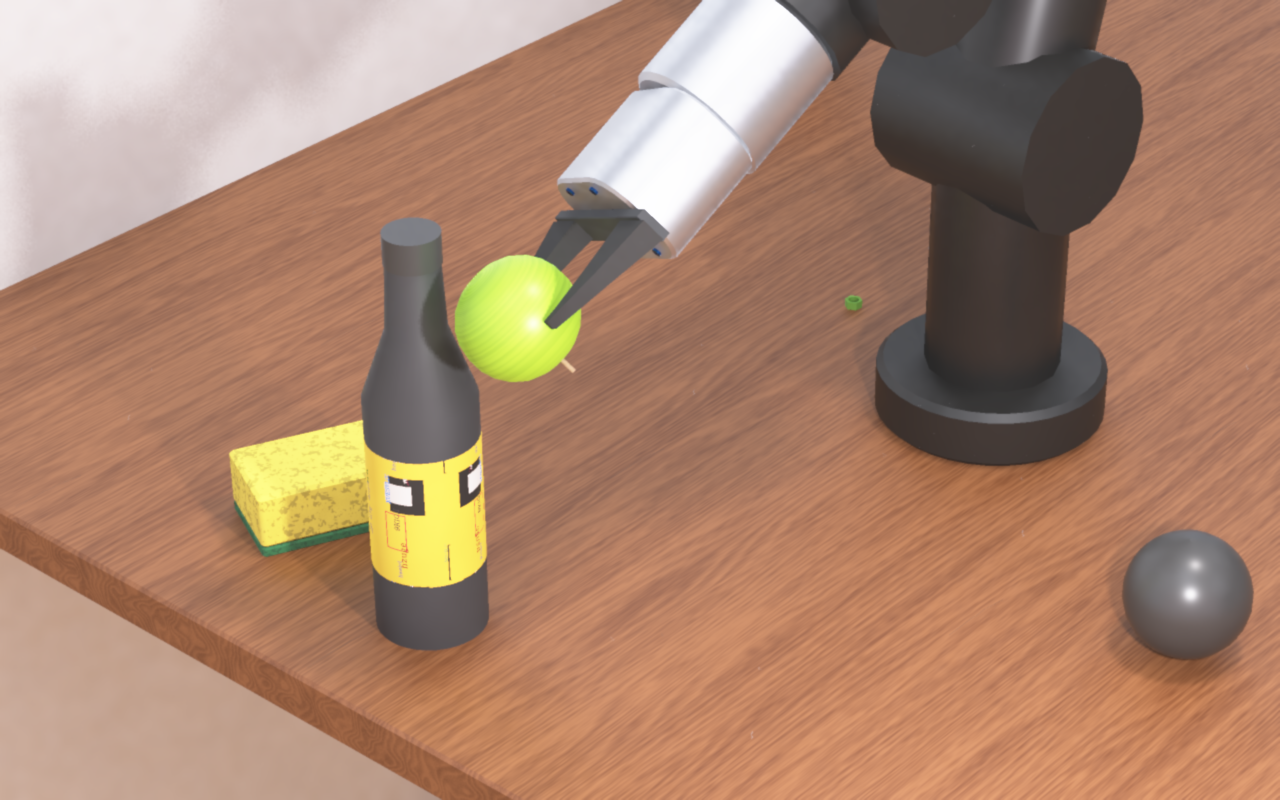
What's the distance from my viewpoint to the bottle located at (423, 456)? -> 1.47m.
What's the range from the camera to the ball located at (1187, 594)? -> 1.48m.
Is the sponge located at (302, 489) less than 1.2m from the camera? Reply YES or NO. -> NO.
